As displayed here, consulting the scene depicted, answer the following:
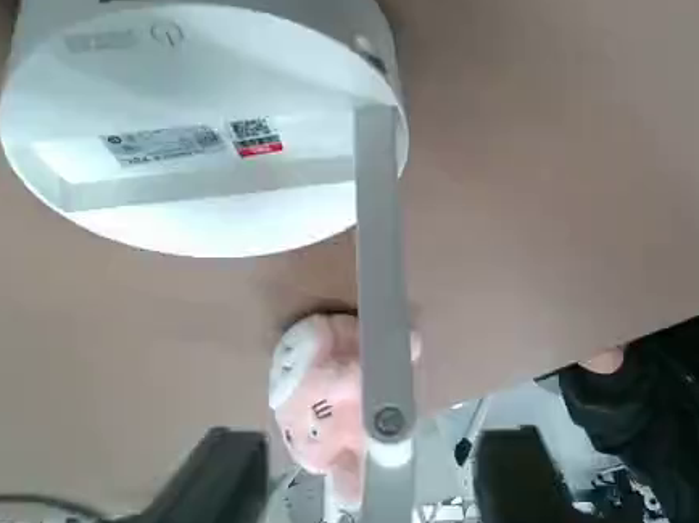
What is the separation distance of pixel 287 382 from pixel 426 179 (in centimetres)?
15.2

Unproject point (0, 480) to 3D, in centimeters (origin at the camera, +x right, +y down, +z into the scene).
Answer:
(-33.5, 21.2, 64.1)

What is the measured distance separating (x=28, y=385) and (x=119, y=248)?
0.633ft

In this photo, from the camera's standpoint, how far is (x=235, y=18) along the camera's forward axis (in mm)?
151

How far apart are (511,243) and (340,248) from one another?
0.092 m

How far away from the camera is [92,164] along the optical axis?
0.653ft

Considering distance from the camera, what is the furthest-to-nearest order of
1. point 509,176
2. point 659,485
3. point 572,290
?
1. point 659,485
2. point 572,290
3. point 509,176

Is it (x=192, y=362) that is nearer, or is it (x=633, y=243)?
(x=633, y=243)

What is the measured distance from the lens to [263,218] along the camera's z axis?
0.732 ft

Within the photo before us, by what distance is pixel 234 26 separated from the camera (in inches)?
6.02

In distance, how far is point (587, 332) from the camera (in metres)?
0.465

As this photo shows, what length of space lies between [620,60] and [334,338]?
21.2cm

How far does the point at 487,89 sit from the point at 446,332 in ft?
0.773

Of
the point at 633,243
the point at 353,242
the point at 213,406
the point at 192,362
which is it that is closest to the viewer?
the point at 353,242

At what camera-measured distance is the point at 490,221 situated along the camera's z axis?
30.9cm

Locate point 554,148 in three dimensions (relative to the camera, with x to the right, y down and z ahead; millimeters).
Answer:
(89, -49, 263)

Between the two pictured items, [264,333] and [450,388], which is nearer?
[264,333]

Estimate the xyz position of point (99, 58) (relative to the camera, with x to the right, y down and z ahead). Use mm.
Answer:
(-61, -50, 158)

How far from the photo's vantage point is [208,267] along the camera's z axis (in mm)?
322

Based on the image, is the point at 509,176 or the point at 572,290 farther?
the point at 572,290

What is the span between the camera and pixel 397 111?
181 millimetres

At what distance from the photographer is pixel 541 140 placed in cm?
25.6
